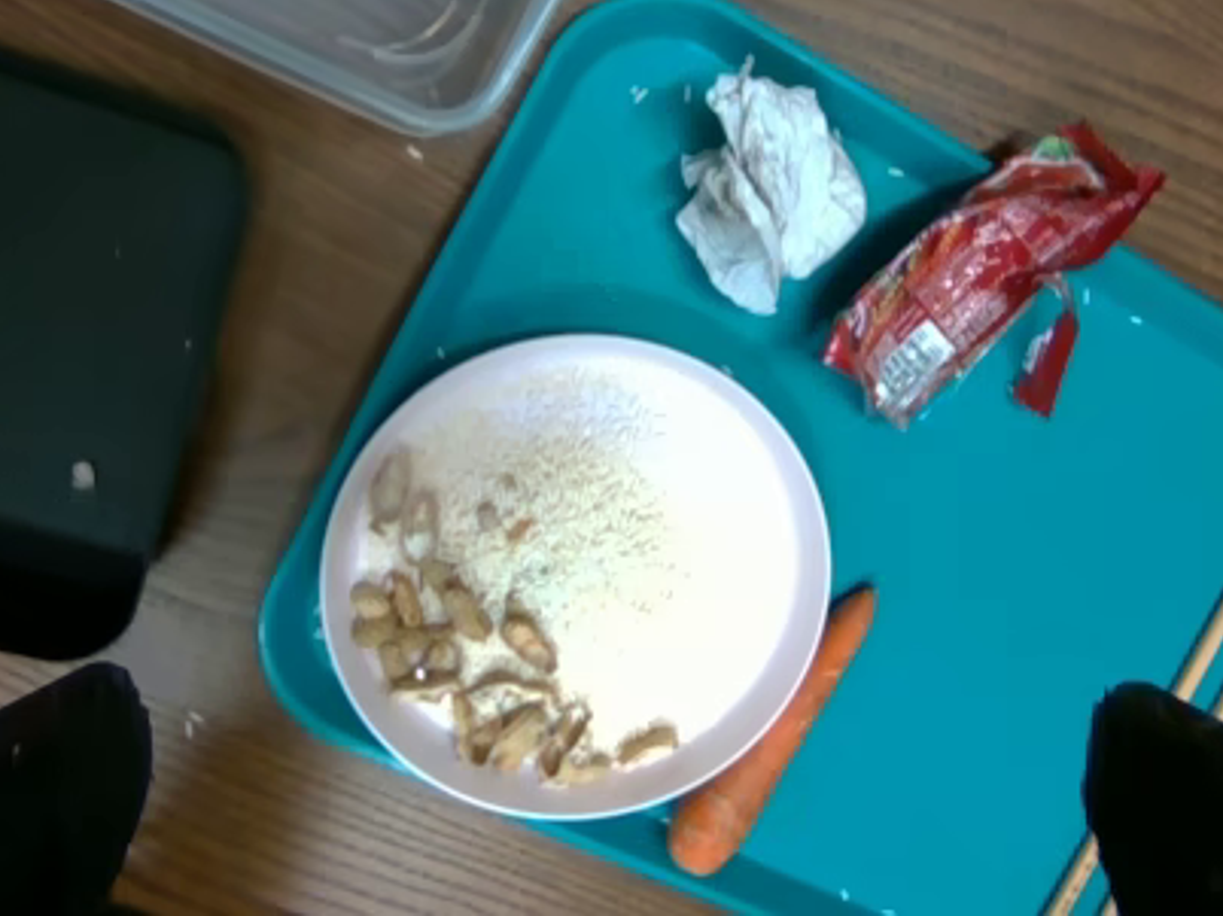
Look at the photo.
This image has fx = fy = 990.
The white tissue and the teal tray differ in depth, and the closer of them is the white tissue.
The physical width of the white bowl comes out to 0.186 metres.
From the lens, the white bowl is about 0.367 metres away.
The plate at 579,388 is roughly 0.186 metres across.
